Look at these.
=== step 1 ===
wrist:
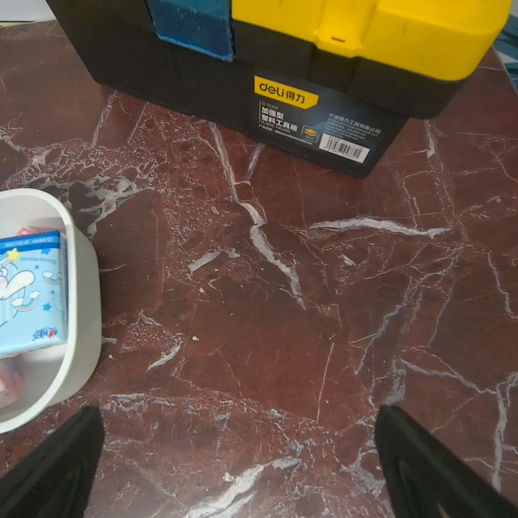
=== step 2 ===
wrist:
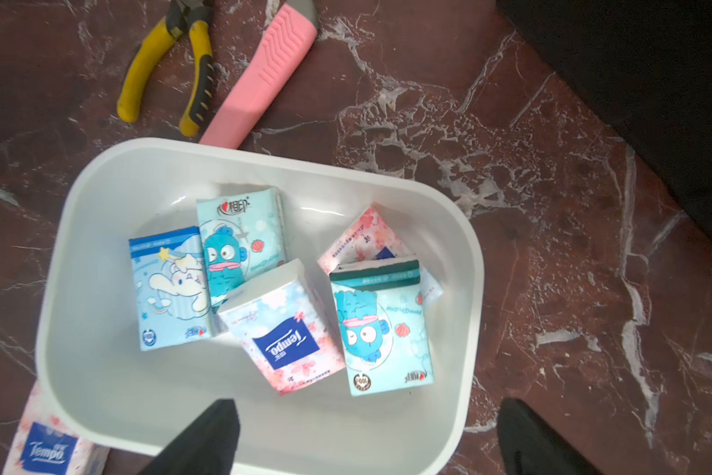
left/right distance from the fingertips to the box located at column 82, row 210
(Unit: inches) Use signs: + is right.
-6.7
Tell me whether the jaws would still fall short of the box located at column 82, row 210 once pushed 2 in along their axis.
Yes
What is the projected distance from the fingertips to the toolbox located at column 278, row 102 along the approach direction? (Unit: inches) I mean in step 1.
8.4
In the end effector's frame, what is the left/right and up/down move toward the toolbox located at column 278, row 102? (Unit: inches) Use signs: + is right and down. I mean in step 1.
[1.3, -3.4]
